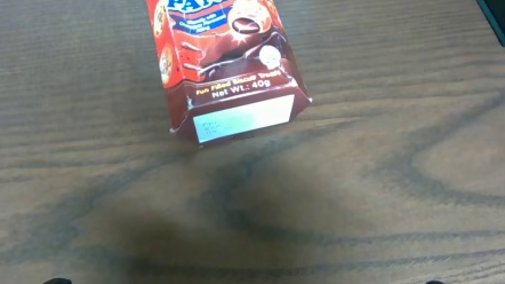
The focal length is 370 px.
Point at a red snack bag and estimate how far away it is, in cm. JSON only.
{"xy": [230, 72], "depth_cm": 19.2}
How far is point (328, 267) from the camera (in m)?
0.199
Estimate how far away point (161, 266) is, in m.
0.196
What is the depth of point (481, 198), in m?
0.215
